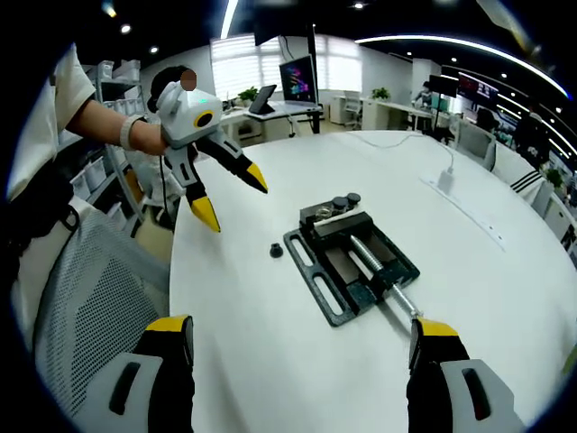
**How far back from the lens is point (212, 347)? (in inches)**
approximately 6.4 inches

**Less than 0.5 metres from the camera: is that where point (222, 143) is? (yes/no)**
yes

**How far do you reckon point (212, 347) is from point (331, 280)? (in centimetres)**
approximately 15.7 centimetres

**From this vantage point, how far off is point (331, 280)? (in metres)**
approximately 0.216 metres

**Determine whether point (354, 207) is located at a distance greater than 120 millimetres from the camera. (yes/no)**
yes

